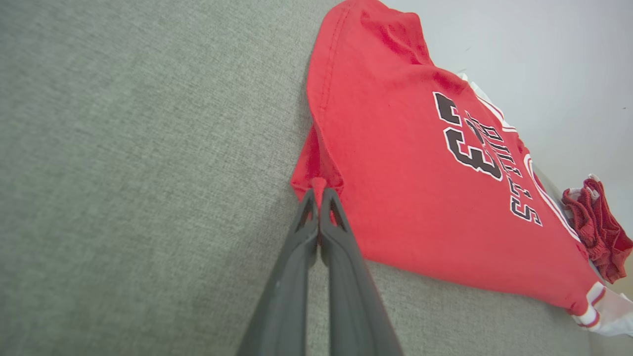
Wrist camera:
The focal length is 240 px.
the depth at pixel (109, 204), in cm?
7.7 cm or so.

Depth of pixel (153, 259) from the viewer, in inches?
I'd say 3.1 in.

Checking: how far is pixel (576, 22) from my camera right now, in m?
Estimated at 0.407 m.

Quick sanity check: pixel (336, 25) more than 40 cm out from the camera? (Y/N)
N

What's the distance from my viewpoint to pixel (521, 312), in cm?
17.6 cm or so.

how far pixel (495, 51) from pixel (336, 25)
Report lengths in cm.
Best guess: 46.2 cm.

